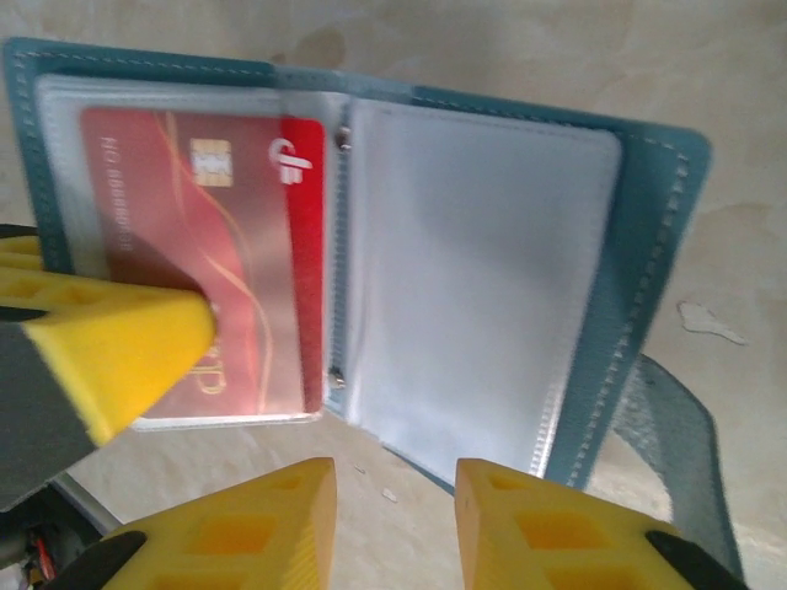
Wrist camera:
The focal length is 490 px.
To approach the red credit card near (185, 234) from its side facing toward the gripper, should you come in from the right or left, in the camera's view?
Right
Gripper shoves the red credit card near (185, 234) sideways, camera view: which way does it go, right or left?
Left
